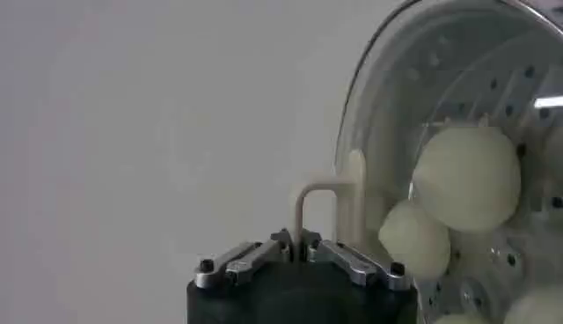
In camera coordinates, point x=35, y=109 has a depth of forty-six centimetres.
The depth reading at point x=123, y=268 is fifty-two centimetres.
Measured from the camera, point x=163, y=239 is fifty-one centimetres away.
